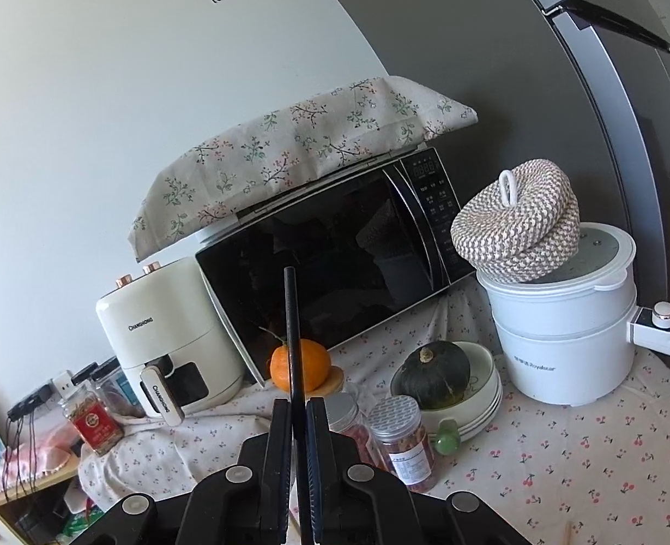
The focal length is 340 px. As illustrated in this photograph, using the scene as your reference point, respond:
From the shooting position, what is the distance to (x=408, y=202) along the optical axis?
55.1 centimetres

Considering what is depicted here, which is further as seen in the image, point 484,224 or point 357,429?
point 484,224

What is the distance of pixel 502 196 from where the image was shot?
0.374 metres

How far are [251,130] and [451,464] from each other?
545 mm

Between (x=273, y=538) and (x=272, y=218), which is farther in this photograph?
(x=272, y=218)

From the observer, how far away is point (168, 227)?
1.406ft

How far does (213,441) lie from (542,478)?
0.529 metres

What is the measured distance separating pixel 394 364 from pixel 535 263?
1.185ft

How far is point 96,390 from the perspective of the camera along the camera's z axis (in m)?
0.573

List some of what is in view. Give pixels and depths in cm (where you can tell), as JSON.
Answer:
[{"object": "air fryer", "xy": [168, 332], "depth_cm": 54.4}, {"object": "black chopstick", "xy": [293, 332]}, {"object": "microwave", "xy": [337, 261], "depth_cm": 54.3}]

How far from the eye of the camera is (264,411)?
556mm

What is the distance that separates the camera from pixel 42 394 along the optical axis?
2.227ft

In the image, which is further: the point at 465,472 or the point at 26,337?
the point at 26,337

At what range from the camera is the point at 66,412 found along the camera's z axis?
1.617 feet

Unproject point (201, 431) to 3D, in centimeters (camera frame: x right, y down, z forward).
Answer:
(-24.4, 28.9, 53.2)

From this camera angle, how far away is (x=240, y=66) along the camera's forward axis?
76.0 centimetres

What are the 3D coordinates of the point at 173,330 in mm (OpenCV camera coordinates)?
(-291, 98, 549)

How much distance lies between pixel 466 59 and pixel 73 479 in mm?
1428
